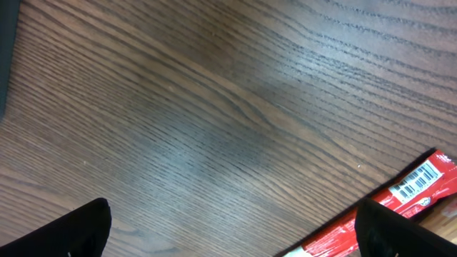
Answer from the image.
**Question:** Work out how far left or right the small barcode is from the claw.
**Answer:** 14.0 cm to the right

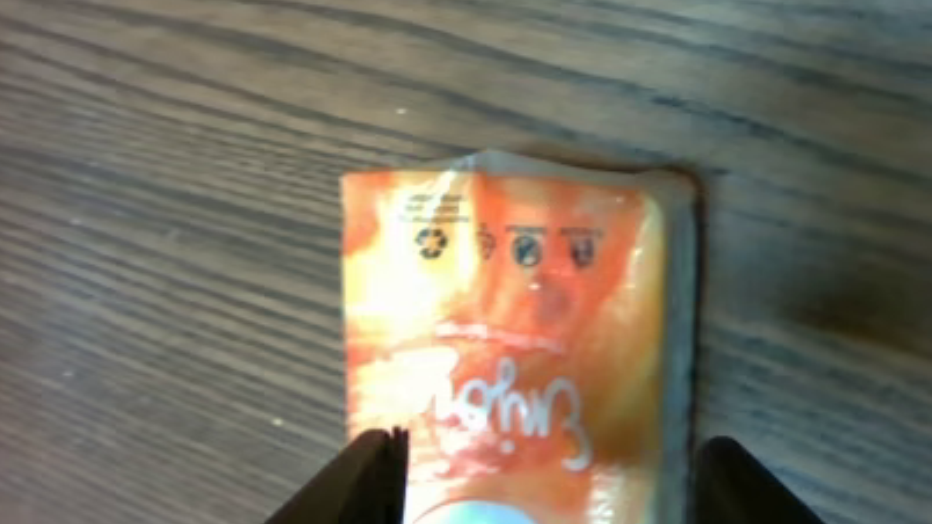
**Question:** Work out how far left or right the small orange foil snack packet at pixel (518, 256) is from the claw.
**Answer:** 0.5 cm to the left

